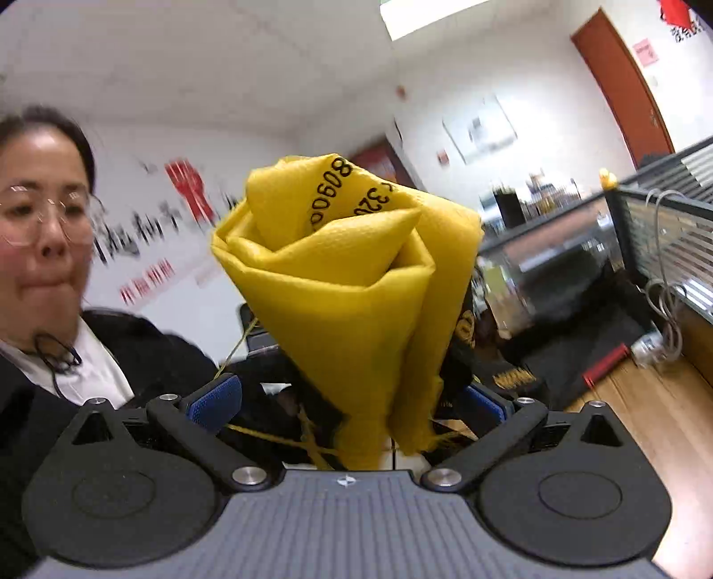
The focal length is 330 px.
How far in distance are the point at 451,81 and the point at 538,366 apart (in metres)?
4.118

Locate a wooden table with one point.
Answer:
(646, 401)

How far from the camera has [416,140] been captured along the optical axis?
4.028m

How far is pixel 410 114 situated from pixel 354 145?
0.926 m

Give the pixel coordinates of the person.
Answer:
(44, 231)

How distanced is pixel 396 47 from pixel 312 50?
45.13 inches

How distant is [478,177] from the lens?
3.892 metres

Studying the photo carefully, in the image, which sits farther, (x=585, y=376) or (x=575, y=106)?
(x=575, y=106)

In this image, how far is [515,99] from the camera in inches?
126.71

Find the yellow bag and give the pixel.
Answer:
(347, 276)

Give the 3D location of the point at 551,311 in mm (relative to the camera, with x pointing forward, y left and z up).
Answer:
(795, -553, -33)

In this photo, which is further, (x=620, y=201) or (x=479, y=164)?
(x=479, y=164)

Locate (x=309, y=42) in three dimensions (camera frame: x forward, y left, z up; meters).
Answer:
(2.233, 0.336, 2.210)

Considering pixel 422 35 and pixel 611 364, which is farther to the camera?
pixel 422 35

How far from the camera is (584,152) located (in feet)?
10.094

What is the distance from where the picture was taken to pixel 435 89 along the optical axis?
359.6 cm

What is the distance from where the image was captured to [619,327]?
2.142ft

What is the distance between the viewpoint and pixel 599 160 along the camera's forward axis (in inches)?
118.64

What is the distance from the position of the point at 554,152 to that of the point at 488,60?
1424mm

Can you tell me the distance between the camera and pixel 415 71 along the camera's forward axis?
11.727 feet
